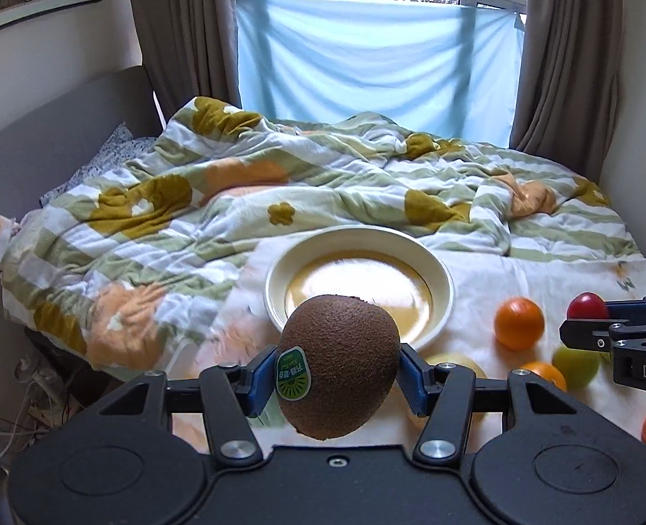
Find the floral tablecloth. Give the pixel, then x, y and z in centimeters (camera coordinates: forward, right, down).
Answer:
(519,275), at (37.6, 24.7, 1.5)

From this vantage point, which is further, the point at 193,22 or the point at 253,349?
the point at 193,22

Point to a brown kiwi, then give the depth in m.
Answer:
(342, 366), 0.112 m

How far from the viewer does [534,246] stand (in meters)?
0.71

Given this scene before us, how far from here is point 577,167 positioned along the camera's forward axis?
1146 mm

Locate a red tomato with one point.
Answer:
[586, 306]

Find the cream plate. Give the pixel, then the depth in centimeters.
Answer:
(446, 285), 32.9 centimeters

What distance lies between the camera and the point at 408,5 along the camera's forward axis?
1068 mm

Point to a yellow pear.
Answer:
(455,359)

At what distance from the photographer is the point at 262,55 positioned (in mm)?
1325

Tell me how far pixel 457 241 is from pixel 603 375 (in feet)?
1.29

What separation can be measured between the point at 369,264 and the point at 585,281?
308 mm

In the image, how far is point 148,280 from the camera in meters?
0.68

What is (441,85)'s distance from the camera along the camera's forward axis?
127.1 centimetres

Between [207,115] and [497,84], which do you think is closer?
[207,115]

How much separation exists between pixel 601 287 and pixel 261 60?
1.54 m

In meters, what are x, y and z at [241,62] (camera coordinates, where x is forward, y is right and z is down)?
(1.346, -0.389, -0.931)

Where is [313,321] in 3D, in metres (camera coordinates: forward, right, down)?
(0.122, -0.004, 0.021)

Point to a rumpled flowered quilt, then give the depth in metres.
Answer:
[246, 194], 0.814 metres

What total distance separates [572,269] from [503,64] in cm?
122.9

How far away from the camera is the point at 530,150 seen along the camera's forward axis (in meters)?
1.20

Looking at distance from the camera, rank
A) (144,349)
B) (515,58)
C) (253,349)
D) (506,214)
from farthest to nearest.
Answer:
1. (515,58)
2. (506,214)
3. (144,349)
4. (253,349)

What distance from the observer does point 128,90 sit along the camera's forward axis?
3.782 ft
